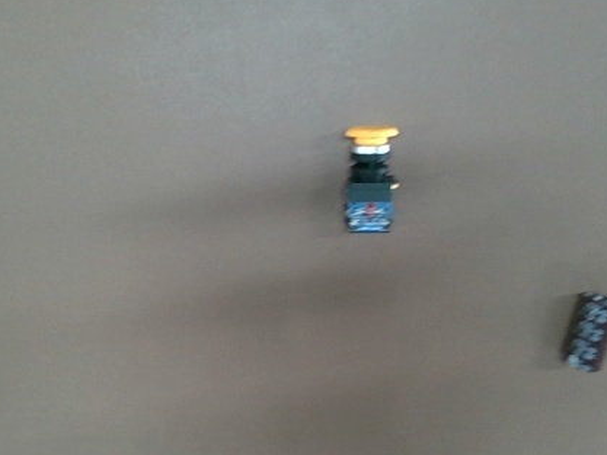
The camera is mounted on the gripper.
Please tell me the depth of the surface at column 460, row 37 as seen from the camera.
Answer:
Depth: 44.2 cm.
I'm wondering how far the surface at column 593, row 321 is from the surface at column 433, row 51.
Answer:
Approximately 25.3 cm.
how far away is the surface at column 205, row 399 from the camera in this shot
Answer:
Roughly 50.5 cm.
